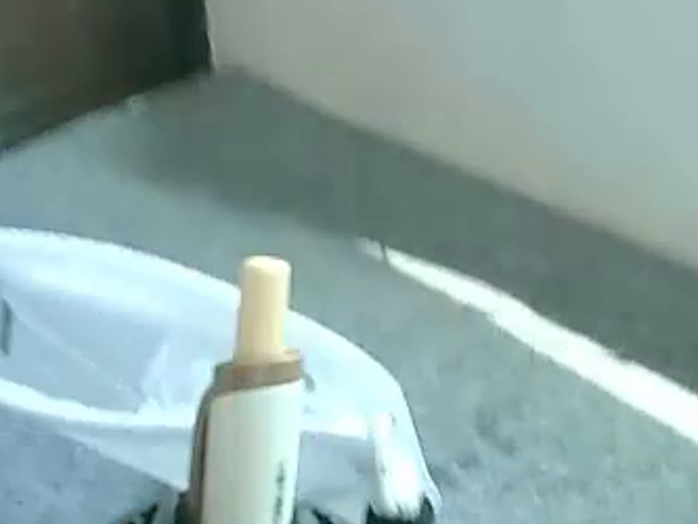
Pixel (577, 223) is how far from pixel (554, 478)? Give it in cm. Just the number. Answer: 21.0
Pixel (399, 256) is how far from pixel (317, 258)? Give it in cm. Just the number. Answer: 4.8
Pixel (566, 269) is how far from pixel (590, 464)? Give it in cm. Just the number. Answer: 15.0
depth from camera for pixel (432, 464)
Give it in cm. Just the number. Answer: 42.1
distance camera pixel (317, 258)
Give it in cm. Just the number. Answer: 55.5
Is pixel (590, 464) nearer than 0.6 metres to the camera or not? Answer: Yep.
